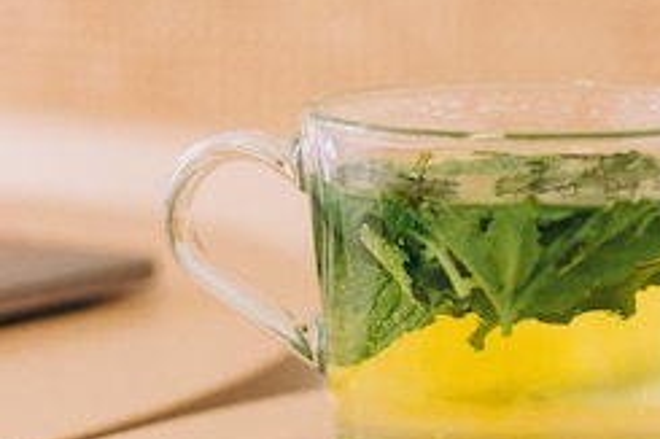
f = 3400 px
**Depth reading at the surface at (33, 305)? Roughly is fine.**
approx. 33 inches

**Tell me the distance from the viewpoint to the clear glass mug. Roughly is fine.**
approx. 24 inches

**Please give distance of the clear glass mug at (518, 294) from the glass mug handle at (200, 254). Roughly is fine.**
approx. 4 inches

